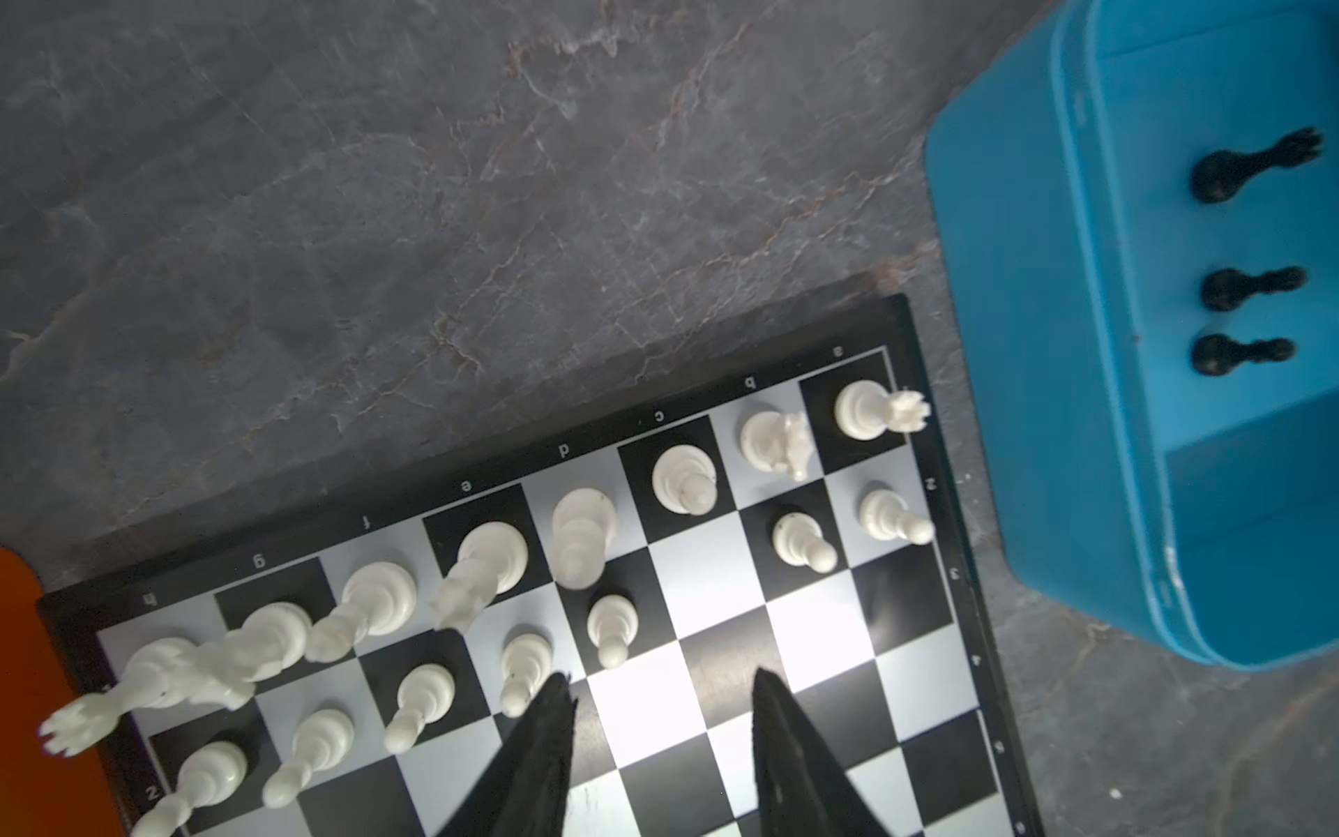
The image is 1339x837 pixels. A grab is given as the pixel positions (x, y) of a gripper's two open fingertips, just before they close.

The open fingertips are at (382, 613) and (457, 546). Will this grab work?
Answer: No

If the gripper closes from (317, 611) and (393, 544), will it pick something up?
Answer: Yes

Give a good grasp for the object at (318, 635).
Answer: [[326, 551], [427, 655]]

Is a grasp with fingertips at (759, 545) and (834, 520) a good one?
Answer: Yes

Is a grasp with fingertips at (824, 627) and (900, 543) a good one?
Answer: No

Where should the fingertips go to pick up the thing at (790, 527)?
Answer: [[748, 529], [845, 545]]

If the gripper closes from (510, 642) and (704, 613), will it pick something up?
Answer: No

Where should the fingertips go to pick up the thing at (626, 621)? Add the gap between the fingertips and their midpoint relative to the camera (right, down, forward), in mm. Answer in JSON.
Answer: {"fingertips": [[596, 587], [632, 662]], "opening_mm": 26, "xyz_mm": [-16, 58, 146]}

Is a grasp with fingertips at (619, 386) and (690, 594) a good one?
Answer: No

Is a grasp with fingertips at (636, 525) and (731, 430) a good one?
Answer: No

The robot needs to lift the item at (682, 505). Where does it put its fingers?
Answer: [[676, 383], [691, 569]]

